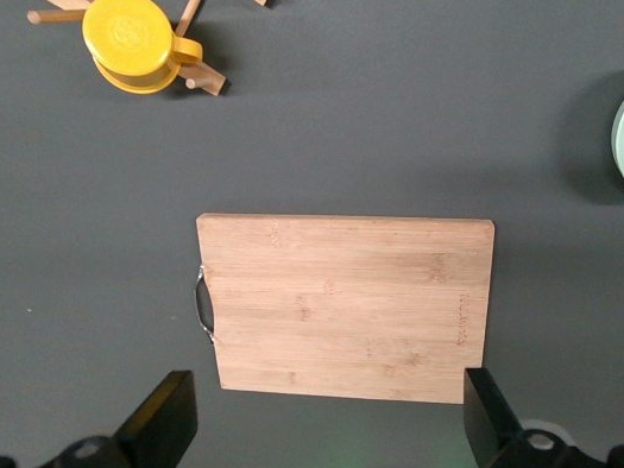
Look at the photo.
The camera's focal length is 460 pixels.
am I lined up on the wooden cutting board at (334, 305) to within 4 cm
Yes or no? no
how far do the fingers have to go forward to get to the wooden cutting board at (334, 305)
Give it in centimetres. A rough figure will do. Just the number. 37
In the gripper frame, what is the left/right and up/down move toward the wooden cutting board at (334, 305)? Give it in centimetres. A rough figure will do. left 2 / down 7
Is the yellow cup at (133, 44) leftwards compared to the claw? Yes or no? yes
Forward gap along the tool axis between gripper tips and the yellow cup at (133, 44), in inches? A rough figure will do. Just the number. 9
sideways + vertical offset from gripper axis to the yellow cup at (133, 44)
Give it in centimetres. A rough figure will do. left 17 / up 19
